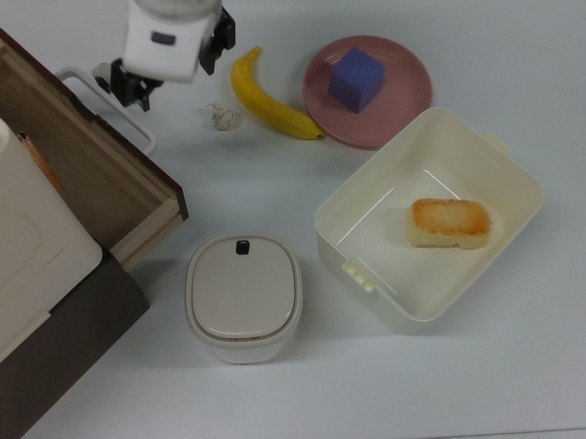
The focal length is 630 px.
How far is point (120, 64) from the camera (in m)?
0.65
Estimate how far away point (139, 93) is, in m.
0.70
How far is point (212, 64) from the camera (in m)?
0.76
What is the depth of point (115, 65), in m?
0.65
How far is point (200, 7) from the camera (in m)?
0.55
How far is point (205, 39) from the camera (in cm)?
58.0
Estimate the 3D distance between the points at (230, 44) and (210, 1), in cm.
18.4
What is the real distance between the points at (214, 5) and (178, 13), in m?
0.04
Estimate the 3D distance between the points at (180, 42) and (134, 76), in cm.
11.3
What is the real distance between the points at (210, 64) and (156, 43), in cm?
20.0
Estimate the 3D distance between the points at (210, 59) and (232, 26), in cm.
6.7
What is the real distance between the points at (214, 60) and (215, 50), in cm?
2.4
